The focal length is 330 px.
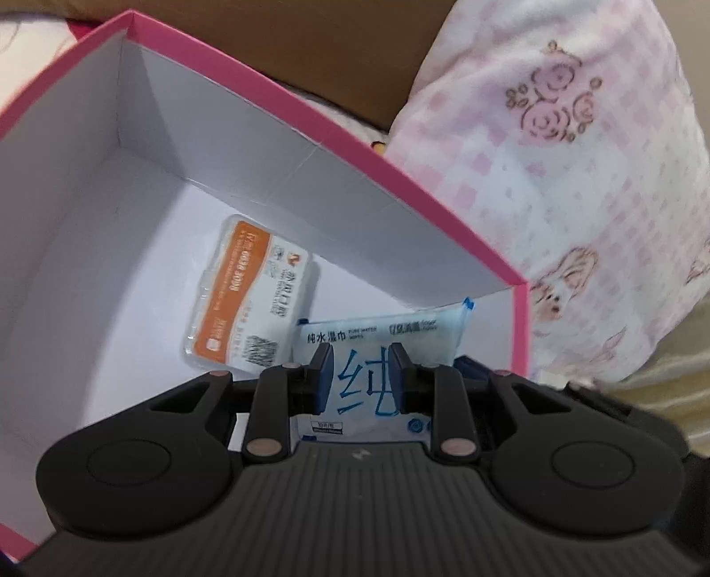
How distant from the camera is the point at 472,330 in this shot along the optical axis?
0.760 ft

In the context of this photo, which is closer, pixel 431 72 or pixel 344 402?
pixel 344 402

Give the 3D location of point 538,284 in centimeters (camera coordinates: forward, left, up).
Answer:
(26.4, -15.9, -0.9)

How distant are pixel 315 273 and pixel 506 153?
163 millimetres

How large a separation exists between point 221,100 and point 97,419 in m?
0.179

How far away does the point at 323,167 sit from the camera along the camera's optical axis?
6.33 inches

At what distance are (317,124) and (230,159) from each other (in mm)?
60

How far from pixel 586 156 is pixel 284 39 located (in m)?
0.247

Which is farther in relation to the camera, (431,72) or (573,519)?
(431,72)

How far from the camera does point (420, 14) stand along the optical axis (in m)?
0.179

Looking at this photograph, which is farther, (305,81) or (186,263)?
(305,81)

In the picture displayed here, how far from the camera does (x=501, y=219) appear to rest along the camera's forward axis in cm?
21.7

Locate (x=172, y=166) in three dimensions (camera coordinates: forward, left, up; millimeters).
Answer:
(180, 119, 69)

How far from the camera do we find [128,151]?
0.559 ft

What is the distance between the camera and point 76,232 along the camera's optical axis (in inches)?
5.60

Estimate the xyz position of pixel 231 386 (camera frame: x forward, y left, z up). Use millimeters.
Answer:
(91, 38, -34)

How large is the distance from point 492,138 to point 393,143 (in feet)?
0.231

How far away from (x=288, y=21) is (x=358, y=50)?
0.057 m

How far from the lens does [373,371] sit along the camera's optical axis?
0.493 feet

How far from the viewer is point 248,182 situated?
183 mm

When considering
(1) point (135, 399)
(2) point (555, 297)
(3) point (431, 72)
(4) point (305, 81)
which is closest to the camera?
(1) point (135, 399)

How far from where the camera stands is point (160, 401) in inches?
2.86

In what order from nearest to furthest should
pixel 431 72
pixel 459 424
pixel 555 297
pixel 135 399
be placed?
pixel 459 424
pixel 135 399
pixel 431 72
pixel 555 297
